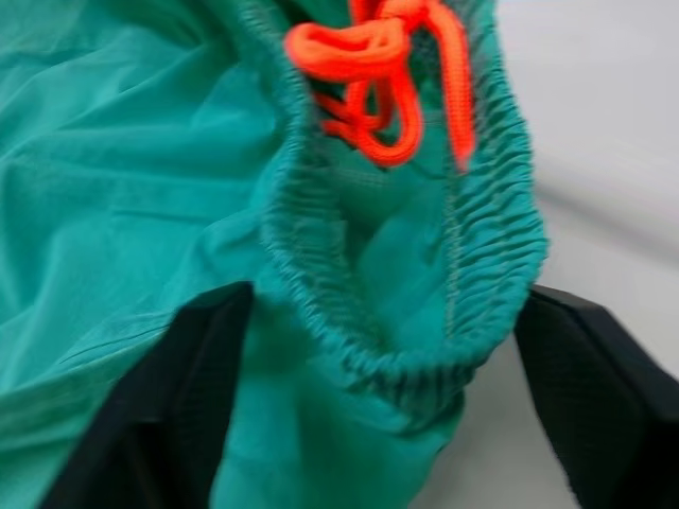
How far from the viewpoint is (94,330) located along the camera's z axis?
113 mm

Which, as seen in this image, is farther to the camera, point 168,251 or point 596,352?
point 168,251

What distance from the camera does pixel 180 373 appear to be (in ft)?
0.21

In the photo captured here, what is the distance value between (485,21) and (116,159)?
0.12 m

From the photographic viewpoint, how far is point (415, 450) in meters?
0.08

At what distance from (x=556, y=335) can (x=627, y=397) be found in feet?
0.06

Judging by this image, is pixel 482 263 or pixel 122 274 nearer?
pixel 482 263

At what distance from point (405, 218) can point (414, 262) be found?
13 millimetres

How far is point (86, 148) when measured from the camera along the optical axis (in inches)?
5.56

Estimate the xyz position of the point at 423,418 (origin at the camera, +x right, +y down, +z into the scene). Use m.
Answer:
(0.017, 0.031, 0.078)

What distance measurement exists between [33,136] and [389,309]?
14.1 centimetres

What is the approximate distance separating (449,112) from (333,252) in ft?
0.12

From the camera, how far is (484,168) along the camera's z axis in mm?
83

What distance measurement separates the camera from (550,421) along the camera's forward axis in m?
0.08

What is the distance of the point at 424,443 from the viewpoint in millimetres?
82

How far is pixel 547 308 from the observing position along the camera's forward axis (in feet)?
0.26

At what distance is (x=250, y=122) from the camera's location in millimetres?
136

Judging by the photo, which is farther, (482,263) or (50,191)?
(50,191)

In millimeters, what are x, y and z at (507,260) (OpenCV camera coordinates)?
(32, 1, 78)

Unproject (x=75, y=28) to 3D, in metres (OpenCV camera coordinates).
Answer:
(-0.109, -0.096, 0.175)

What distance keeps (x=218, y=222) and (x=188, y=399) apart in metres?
0.07
